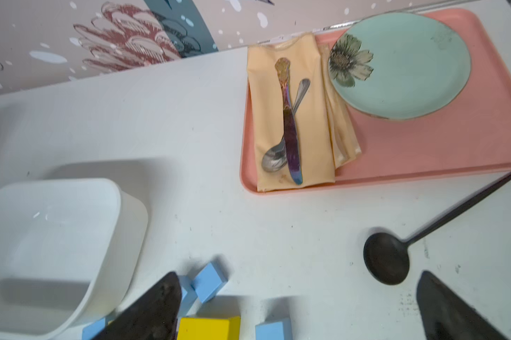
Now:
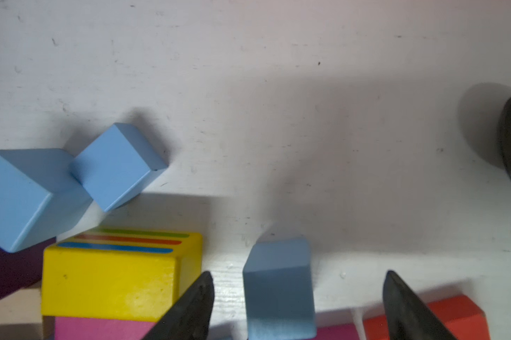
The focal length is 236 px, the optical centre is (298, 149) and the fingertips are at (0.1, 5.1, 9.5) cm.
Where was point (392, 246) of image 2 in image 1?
[334, 320]
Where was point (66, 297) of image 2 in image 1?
out of view
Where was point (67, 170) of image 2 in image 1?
[189, 284]
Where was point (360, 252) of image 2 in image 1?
[317, 325]
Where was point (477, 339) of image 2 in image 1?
out of view
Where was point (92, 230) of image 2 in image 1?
[195, 314]
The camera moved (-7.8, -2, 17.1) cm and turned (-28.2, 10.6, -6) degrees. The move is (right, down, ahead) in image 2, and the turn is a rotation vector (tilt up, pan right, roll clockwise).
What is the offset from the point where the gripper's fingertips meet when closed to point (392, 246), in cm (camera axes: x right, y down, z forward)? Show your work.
In image 1: (334, 320)
Lens distortion: small
With the camera's turn undone = (334, 320) rotated by (28.2, -10.6, 6) degrees = (278, 181)
Shift in x = 278 − 392 = -114 px
Pixels from centre = 278 − 298 = -20 px
Depth = (focal length × move right − pixels from centre × move ahead) ÷ shift = (236 × (-7.8) − (-20) × 17.1) ÷ (-114) = (-1840.8 − (-342)) ÷ (-114) = -1498.8 ÷ (-114) = 13.1 cm
Right of the camera ≈ 5.3 cm
Down from the camera ≈ 5.0 cm
Offset = (right, down, depth) − fingertips = (5.3, 5.0, 13.1) − (0.1, 5.1, 9.5) = (5.2, -0.1, 3.6) cm
Between the fingers? no
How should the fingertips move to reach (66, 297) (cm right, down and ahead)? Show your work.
In image 1: out of view, so can't triangulate
Depth by eye ≈ 10.1 cm
Right of the camera ≈ -10.0 cm
Down from the camera ≈ 5.9 cm
Offset = (right, down, depth) − fingertips = (-10.0, 5.9, 10.1) − (0.1, 5.1, 9.5) = (-10.1, 0.8, 0.6) cm
Between the fingers? no
